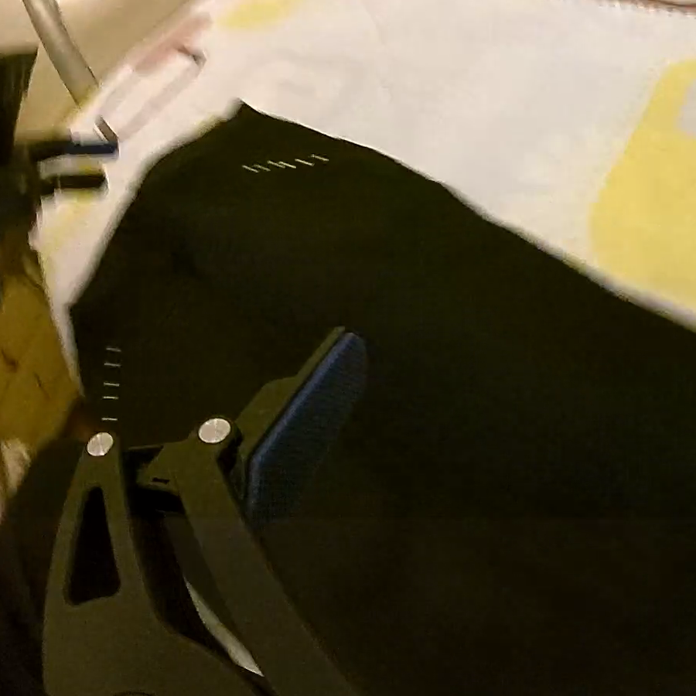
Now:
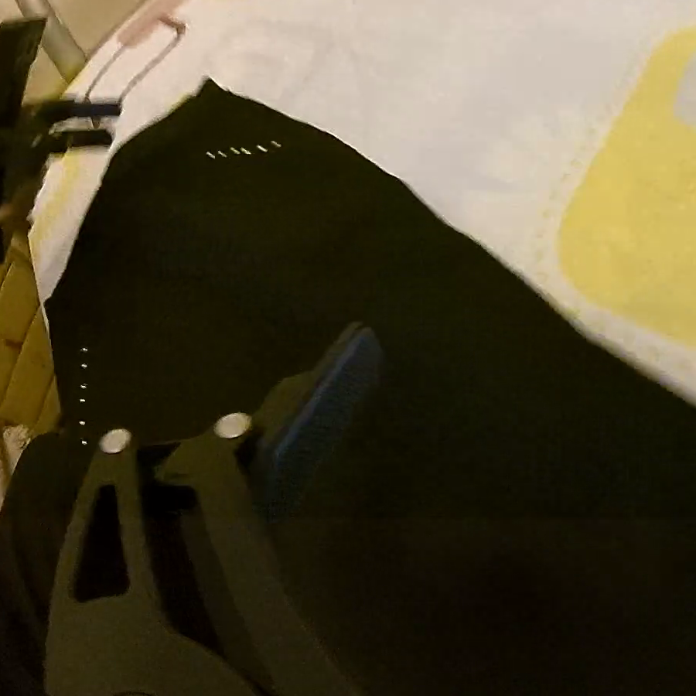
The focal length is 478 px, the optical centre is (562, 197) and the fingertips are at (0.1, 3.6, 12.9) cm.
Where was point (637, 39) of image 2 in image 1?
[643, 69]
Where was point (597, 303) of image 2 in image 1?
[625, 277]
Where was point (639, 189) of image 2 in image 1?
[654, 188]
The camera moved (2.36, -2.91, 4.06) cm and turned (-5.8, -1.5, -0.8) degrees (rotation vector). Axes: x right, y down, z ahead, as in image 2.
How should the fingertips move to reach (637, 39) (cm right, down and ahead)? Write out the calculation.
Same point in image 1: (643, 69)
Lens distortion: small
Corrected for the turn = (643, 69) rotated by (5.8, 1.5, 0.8) degrees = (661, 16)
Shift in x = 661 - 637 = 24 px
Pixels from centre = 661 - 562 = 99 px
Depth = (focal length * move right - pixels from centre * move ahead) / shift = (478 * 2.36 - 99 * 4.06) / 24 = (1128.08 - 401.94) / 24 = 726.14 / 24 = 30.3 cm
Right of the camera ~ 5.0 cm
Down from the camera ~ -10.5 cm
Offset = (right, down, depth) - fingertips = (5.0, -10.5, 30.3) - (0.1, 3.6, 12.9) = (4.9, -14.1, 17.4) cm
Between the fingers? no
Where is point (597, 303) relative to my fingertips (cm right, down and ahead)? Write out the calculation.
Same point in image 1: (625, 277)
Lens distortion: small
Corrected for the turn = (625, 277) rotated by (5.8, 1.5, 0.8) degrees = (636, 229)
Shift in y = 229 - 303 = -74 px
Pixels from centre = 229 - 197 = 32 px
Depth = (focal length * move down - pixels from centre * move ahead) / shift = (478 * (-2.91) - 32 * 4.06) / (-74) = (-1390.98 - 129.92) / (-74) = -1520.9 / (-74) = 20.6 cm
Right of the camera ~ 1.5 cm
Down from the camera ~ 4.7 cm
Offset = (right, down, depth) - fingertips = (1.5, 4.7, 20.6) - (0.1, 3.6, 12.9) = (1.4, 1.1, 7.7) cm
Between the fingers? no
